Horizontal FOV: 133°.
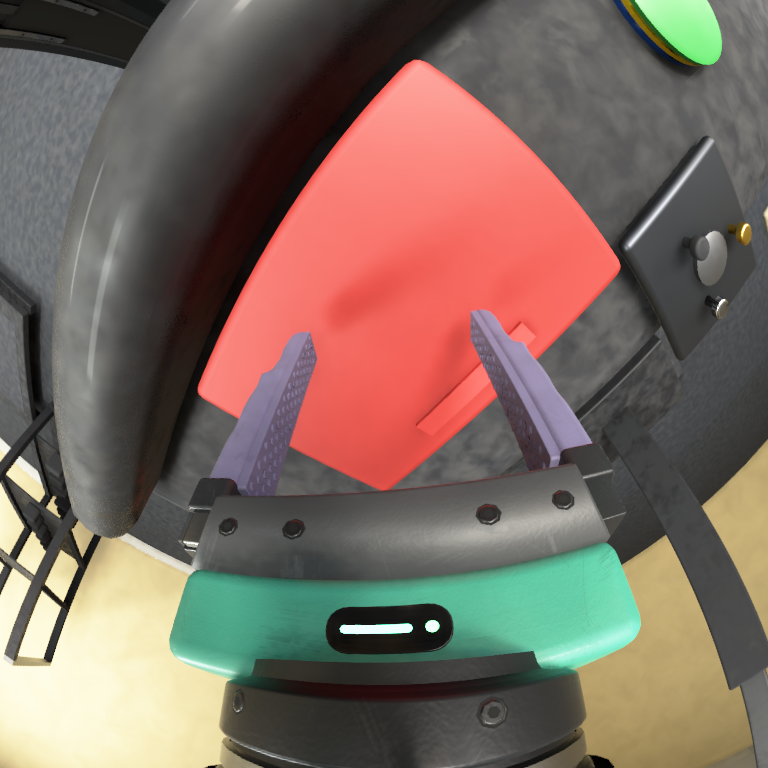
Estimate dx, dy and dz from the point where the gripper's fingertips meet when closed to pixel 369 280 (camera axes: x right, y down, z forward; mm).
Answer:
(-12, -31, 8)

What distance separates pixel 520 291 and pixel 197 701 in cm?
347.1

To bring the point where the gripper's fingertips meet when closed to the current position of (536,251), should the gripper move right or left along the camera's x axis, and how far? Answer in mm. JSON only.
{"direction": "right", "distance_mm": 83}

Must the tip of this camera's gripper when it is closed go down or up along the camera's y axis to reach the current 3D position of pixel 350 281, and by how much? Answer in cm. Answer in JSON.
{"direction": "up", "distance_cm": 3.1}

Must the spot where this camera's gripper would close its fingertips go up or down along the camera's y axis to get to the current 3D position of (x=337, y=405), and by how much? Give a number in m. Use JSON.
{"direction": "down", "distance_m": 0.040}

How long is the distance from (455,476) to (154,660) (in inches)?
125.64

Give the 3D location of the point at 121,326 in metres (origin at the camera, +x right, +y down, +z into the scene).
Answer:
(-0.171, -0.037, 0.165)

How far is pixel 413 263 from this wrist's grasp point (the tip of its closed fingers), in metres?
0.041

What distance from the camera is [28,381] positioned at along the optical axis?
111.0cm

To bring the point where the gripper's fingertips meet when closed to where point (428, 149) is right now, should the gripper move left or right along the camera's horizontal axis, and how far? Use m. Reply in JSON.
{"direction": "right", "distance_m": 0.018}

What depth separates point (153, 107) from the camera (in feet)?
0.301

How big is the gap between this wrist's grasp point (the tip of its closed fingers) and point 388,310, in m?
0.024

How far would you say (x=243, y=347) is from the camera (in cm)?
19.5

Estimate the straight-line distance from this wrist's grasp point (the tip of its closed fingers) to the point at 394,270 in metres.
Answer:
0.036

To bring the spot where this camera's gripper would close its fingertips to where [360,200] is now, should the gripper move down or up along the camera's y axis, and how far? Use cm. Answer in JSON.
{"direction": "up", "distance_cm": 6.8}

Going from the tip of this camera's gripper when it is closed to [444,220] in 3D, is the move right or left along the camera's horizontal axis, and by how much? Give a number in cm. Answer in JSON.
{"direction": "right", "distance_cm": 2.8}

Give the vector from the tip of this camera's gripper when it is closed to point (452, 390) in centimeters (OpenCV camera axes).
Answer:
(4.1, 2.9, 4.7)

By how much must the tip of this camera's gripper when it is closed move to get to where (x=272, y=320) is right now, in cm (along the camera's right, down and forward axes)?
(-7.0, -1.2, 1.9)

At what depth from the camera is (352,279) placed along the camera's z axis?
6.82 inches

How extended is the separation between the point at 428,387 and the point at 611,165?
30.1 cm
